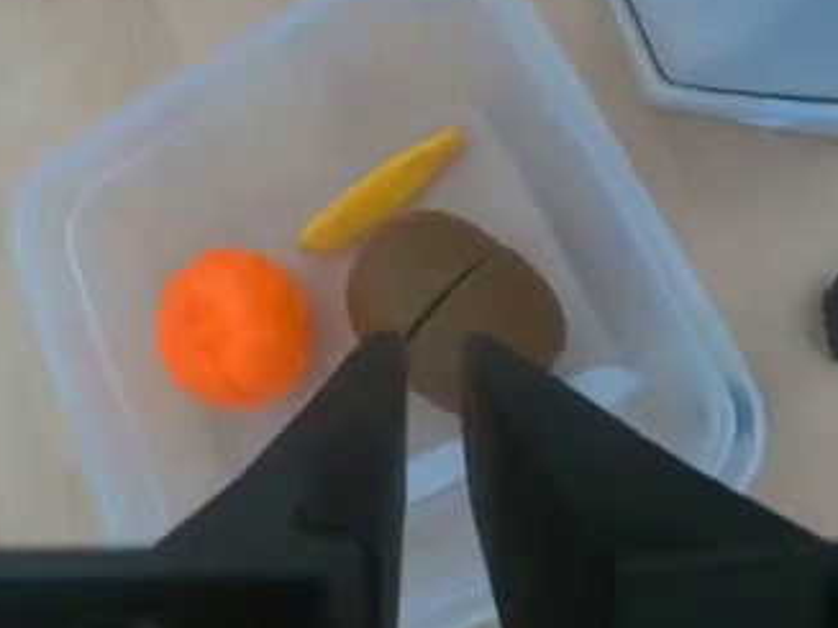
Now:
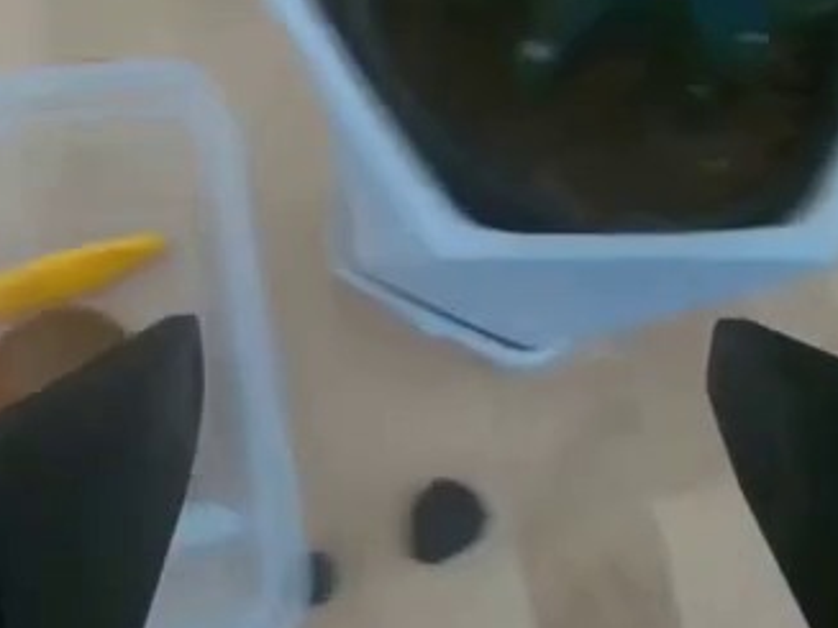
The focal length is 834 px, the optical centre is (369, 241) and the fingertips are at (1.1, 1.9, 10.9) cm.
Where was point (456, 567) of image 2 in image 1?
out of view
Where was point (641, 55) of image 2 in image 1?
out of view
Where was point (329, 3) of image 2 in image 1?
out of view
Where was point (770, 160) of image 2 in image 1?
out of view
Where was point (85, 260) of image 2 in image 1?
[396, 173]
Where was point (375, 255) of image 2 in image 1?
[698, 50]
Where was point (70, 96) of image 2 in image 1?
[339, 9]
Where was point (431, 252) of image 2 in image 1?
out of view
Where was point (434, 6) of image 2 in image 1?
out of view
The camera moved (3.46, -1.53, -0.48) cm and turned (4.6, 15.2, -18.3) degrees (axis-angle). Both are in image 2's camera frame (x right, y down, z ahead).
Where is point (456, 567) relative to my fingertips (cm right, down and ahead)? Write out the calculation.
Same point in image 1: out of view, so can't triangulate
Depth by eye: about 26.4 cm
Right of the camera = (x - centre x) * depth / focal length = (456 - 369) * 26.4 / 834 = 2.8 cm
Down from the camera = (y - centre y) * depth / focal length = (567 - 241) * 26.4 / 834 = 10.3 cm
From the fingertips = (right, down, depth) - fingertips = (2.8, 10.3, 26.4) - (1.1, 1.9, 10.9) = (1.7, 8.4, 15.5) cm
If I closed now, would that point be between the fingertips? no
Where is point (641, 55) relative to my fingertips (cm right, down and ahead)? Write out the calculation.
Same point in image 1: out of view, so can't triangulate
Depth by eye: about 16.6 cm
Right of the camera = (x - centre x) * depth / focal length = (641 - 369) * 16.6 / 834 = 5.4 cm
Down from the camera = (y - centre y) * depth / focal length = (55 - 241) * 16.6 / 834 = -3.7 cm
From the fingertips = (right, down, depth) - fingertips = (5.4, -3.7, 16.6) - (1.1, 1.9, 10.9) = (4.3, -5.6, 5.7) cm
If I closed now, would that point be between the fingertips? no
